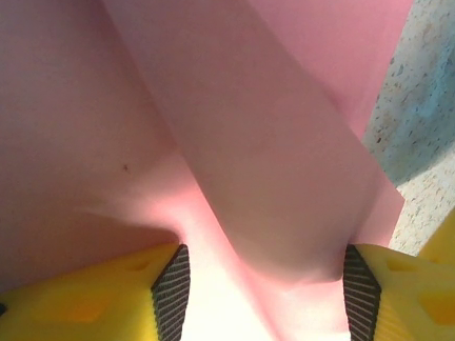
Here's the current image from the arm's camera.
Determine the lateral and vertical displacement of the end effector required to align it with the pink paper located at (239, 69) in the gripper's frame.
Left: 0.5 centimeters, then up: 4.6 centimeters.
